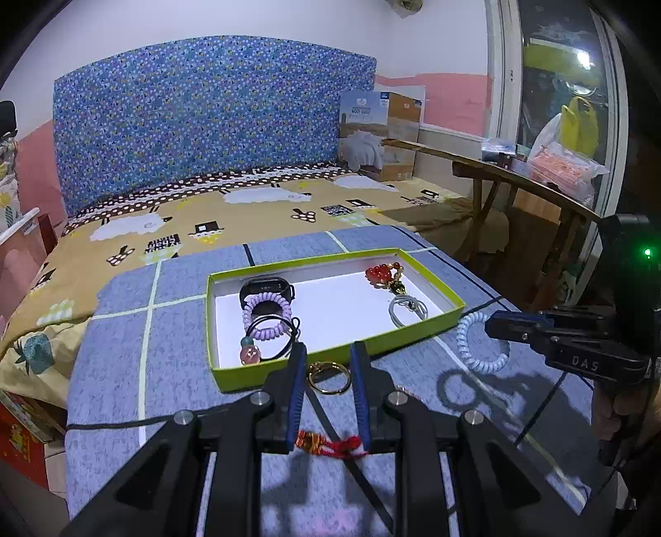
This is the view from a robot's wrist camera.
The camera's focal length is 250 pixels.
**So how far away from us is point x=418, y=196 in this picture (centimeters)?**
106.2cm.

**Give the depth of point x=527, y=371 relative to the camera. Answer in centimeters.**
21.8cm.

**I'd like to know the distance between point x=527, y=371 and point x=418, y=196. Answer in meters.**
0.998m.

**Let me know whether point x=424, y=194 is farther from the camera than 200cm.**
No.

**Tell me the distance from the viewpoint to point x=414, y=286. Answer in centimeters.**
35.2cm.

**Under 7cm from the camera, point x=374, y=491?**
No.

